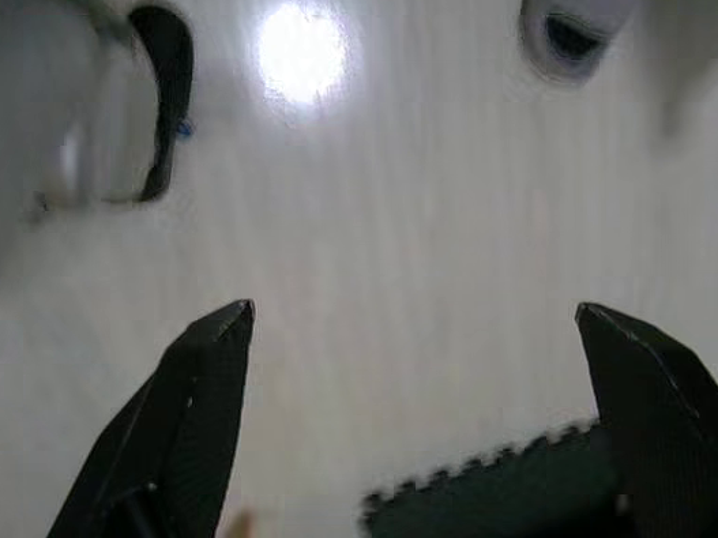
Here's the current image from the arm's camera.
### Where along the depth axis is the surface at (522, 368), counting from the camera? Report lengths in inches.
29.6

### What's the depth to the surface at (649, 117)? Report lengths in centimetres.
63.1

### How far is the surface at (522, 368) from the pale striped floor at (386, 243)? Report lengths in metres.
0.279

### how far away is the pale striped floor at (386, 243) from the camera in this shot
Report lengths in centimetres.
63.1

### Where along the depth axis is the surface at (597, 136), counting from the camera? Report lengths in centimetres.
62.8

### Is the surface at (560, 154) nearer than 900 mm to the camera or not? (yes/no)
yes

